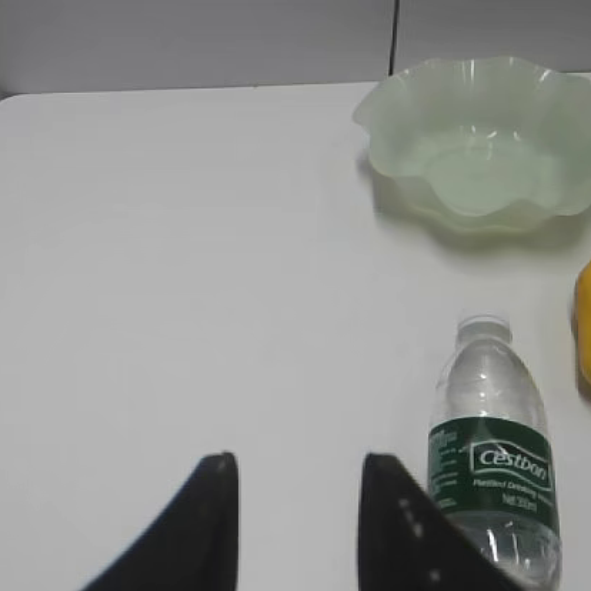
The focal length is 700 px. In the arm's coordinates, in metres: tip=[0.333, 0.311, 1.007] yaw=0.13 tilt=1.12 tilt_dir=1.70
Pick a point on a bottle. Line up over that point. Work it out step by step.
Bottle: at (496, 463)
Where the gripper would land: below the image
Error right in the image ≈ 0.101 m
Error up in the image ≈ 0.121 m
Image right, in the arm's axes = (cos(yaw), sin(yaw)) = (cos(0.13), sin(0.13)) = (0.992, 0.130)
Image up, in the arm's axes = (-sin(yaw), cos(yaw)) = (-0.130, 0.992)
Move = error right × image right + error up × image up = 0.101 × (0.992, 0.130) + 0.121 × (-0.130, 0.992) = (0.084, 0.133) m
Target = tip + move = (0.333, 0.311) + (0.084, 0.133) = (0.417, 0.444) m
Length of the move = √(0.084² + 0.133²) = 0.157 m
Already lined up (within 0.02 m)? 0.157 ≥ 0.02, so no
